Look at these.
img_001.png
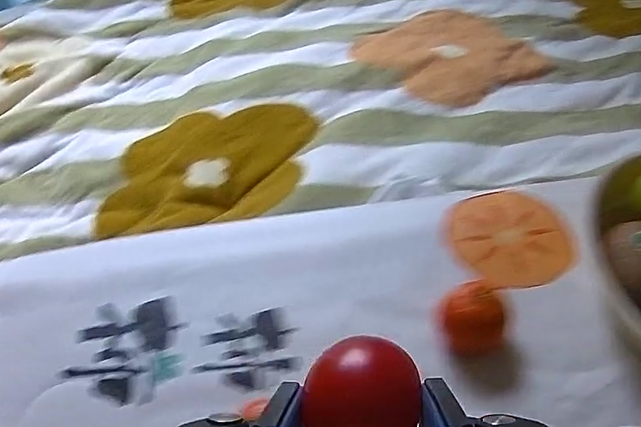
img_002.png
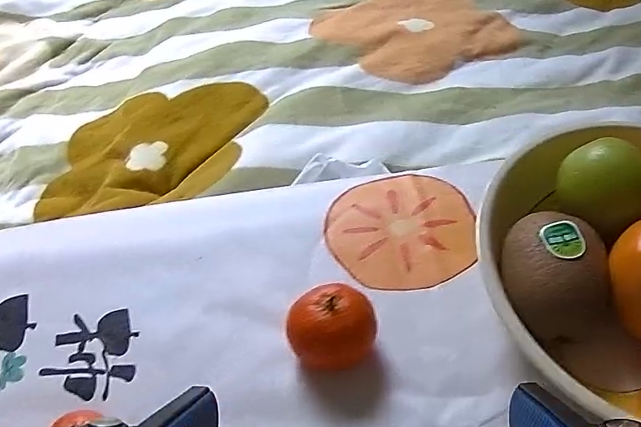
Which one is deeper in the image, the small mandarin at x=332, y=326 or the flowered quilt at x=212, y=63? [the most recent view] The flowered quilt, by depth.
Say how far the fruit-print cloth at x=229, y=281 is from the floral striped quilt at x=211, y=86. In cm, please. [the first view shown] It comes to 55.7 cm.
